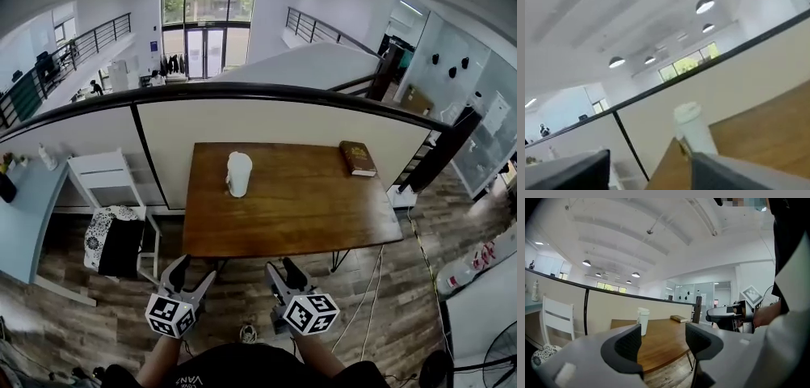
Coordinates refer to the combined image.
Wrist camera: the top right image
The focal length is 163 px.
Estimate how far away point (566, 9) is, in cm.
354.8
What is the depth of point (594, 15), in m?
4.298
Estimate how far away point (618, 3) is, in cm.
430.5
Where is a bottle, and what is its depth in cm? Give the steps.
Location: (694, 130)
Endpoints: (676, 137), (708, 125)
Size in pixels = √((708 - 676)² + (137 - 125)²) = 34 px
Real size ≈ 9.3 cm
Distance from the camera = focal length × real size / size in pixels = 163 × 9.3 / 34 = 44.6 cm
